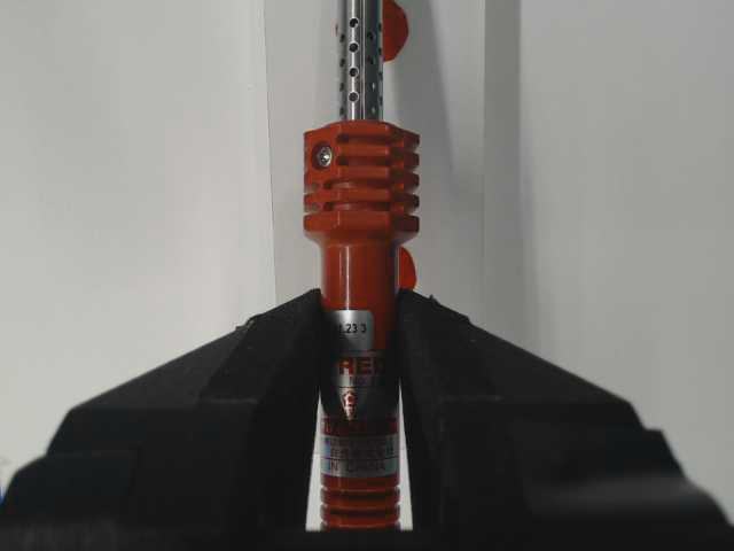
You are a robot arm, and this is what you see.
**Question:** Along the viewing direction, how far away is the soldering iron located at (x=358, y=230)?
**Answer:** approximately 146mm

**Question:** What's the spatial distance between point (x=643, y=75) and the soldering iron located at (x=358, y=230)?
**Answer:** approximately 112mm

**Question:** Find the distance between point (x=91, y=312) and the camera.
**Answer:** approximately 212mm

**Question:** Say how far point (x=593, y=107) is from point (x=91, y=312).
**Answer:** approximately 153mm

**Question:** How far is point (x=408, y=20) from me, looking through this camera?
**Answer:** approximately 188mm

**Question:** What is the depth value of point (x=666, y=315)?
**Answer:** approximately 220mm

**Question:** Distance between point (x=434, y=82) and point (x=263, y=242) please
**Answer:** approximately 64mm

